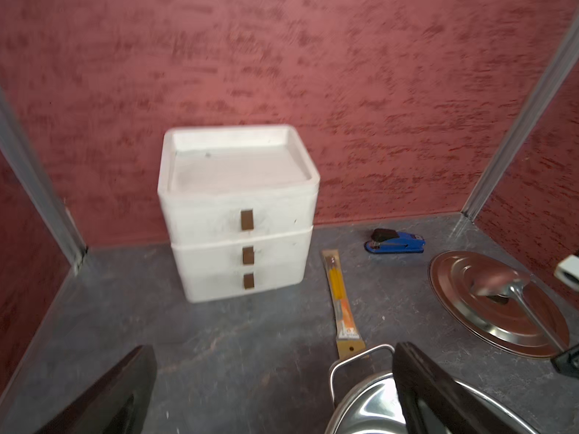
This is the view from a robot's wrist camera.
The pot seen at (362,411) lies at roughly 299 mm from the camera.
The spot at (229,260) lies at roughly 465 mm from the camera.
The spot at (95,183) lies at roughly 532 mm from the camera.
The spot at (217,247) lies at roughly 439 mm from the camera.
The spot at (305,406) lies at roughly 402 mm from the camera.
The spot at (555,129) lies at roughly 668 mm from the camera.
